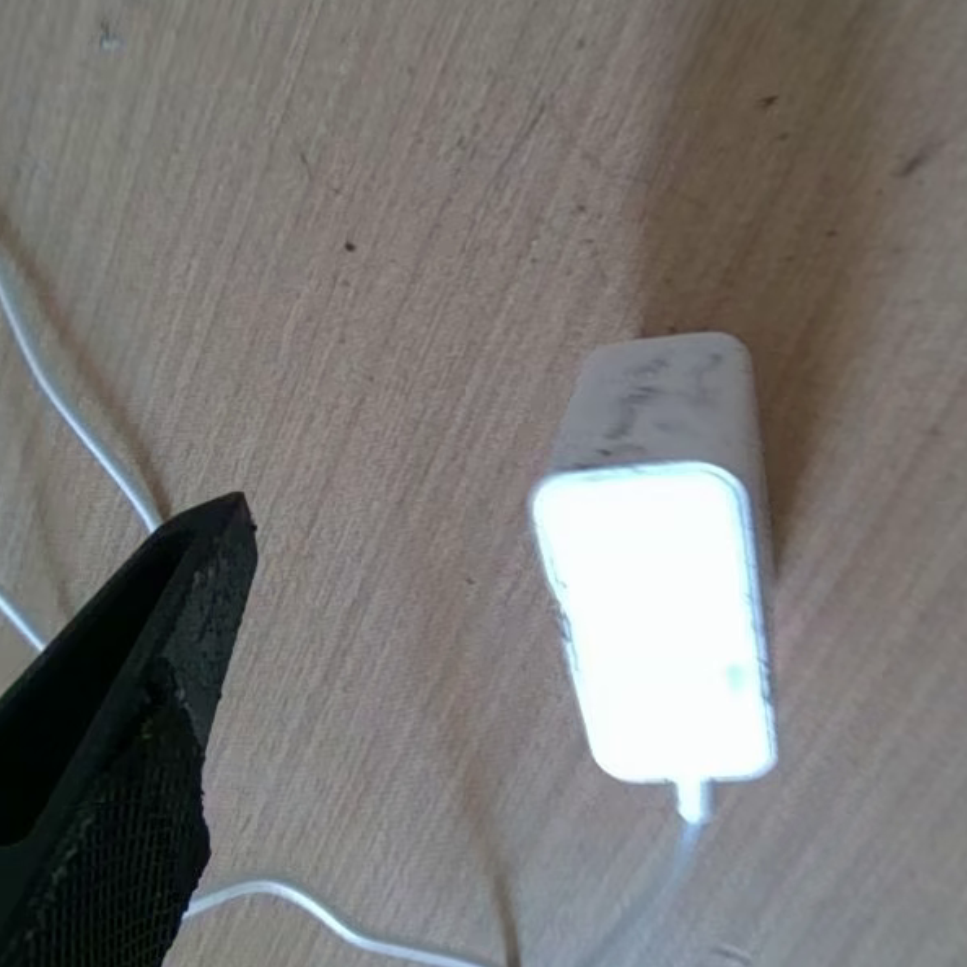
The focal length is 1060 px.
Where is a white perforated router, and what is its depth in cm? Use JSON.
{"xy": [653, 487], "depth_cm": 13.7}
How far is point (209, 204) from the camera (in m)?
0.21
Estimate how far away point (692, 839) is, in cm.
22.3
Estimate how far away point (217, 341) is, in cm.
21.3
